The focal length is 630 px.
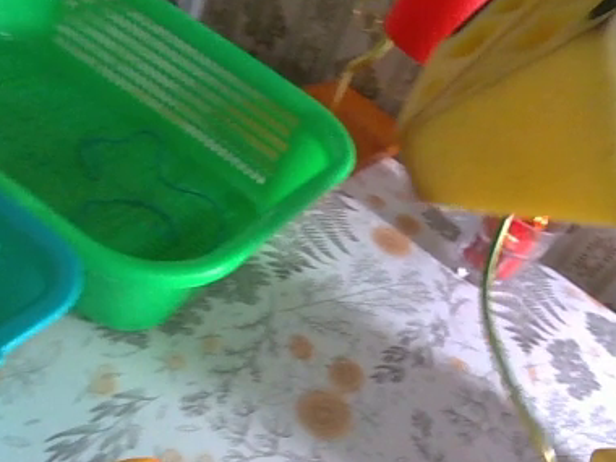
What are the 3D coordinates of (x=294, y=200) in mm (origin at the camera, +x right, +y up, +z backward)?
(-8, 20, -426)

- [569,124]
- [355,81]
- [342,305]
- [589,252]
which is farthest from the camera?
[355,81]

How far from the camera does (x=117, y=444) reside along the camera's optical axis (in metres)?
0.362

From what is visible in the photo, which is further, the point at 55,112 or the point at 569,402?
the point at 55,112

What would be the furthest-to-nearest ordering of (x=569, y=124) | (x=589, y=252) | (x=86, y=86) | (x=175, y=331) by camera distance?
(x=589, y=252) → (x=86, y=86) → (x=175, y=331) → (x=569, y=124)

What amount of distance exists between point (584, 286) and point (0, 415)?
2.016ft

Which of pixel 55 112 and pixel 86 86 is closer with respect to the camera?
pixel 55 112

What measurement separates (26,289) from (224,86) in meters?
0.286

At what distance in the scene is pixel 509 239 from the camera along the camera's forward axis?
55.7 centimetres

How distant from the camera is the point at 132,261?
0.334 meters

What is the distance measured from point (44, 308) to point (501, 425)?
0.344 meters

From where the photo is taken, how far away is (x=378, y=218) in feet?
2.022

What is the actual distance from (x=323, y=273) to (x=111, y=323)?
0.185m

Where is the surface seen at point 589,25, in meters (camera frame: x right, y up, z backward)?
(0.041, 0.030, -0.089)

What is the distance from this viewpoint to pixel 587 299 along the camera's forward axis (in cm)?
64.4

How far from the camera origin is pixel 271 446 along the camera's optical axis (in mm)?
393

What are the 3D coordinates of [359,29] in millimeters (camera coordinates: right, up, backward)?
(61, 234, -743)

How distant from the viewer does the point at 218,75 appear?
0.547 meters

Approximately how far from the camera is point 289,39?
797mm

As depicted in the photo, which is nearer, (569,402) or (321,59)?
(569,402)

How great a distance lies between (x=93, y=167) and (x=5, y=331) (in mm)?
265

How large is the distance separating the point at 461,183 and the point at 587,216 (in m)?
0.021

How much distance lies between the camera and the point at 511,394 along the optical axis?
48.2 centimetres
